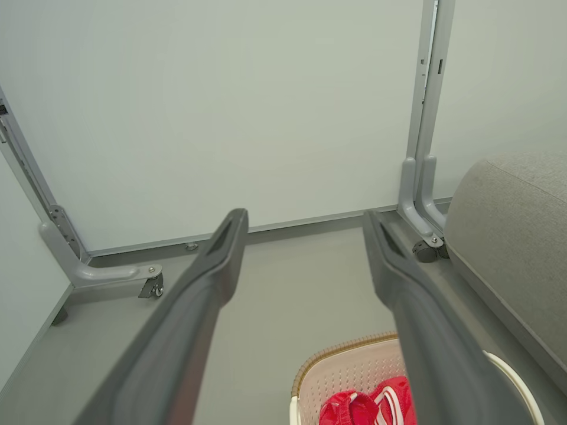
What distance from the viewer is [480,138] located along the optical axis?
0.834 metres

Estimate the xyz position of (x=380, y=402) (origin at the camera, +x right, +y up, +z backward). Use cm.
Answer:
(15.4, -30.3, -45.5)

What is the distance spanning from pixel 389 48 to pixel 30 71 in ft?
2.630

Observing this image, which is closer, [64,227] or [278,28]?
[278,28]

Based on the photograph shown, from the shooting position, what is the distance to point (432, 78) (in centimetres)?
72.5

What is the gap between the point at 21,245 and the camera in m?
0.591

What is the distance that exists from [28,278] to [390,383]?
0.725 meters

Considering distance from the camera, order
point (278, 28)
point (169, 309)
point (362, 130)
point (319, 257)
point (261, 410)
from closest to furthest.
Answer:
point (169, 309), point (261, 410), point (278, 28), point (362, 130), point (319, 257)

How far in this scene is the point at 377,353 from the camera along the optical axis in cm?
46.5

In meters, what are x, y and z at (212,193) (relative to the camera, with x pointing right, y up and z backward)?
(-0.192, 0.053, -0.804)

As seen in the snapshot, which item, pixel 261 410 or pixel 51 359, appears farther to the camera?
pixel 51 359

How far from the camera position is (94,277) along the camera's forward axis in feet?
2.389

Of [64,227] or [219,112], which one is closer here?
[219,112]

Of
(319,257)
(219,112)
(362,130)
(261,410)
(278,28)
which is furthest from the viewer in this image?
(319,257)

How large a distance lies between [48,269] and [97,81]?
0.433m

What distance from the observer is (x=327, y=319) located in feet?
2.206

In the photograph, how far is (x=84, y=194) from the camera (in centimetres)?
75.2

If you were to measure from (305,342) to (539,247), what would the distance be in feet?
1.540

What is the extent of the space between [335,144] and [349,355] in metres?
0.527

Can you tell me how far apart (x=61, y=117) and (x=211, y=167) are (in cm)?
34.9

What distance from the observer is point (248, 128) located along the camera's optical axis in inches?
28.59

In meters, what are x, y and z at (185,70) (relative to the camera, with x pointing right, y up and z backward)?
(-0.217, 0.317, -0.640)

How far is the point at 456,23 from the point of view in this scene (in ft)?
2.173
